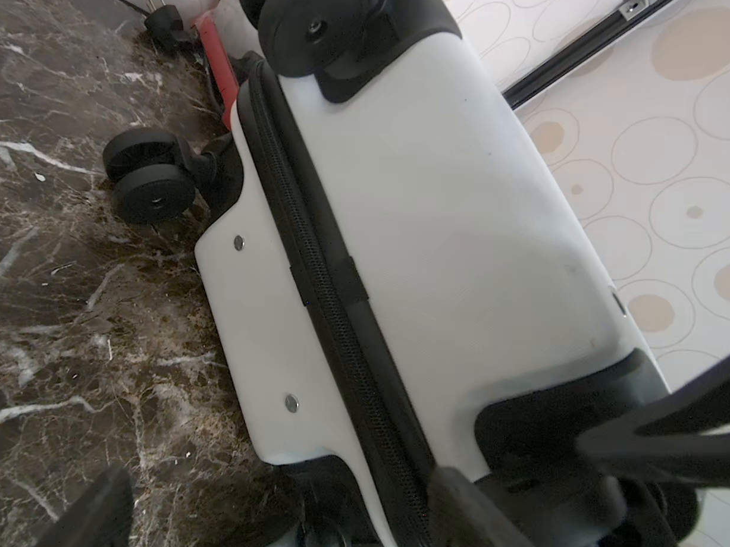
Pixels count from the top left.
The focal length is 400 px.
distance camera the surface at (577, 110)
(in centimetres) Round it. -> 84 cm
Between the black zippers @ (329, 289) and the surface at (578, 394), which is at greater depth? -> The black zippers @ (329, 289)
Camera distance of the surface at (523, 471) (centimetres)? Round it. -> 18 cm
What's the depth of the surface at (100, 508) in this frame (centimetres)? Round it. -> 7 cm
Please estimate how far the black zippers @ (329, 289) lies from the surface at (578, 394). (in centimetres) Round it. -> 11 cm
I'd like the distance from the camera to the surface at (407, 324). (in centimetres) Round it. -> 20 cm
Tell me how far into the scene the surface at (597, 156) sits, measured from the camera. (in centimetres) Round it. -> 82 cm
